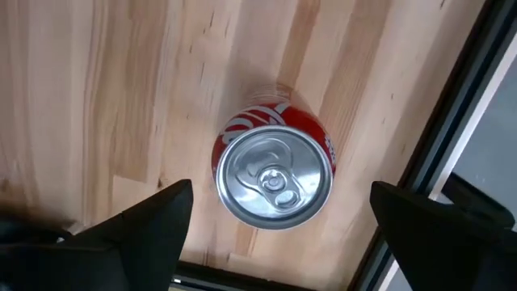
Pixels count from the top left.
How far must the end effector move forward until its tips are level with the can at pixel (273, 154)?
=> I'd say 1.3 centimetres.
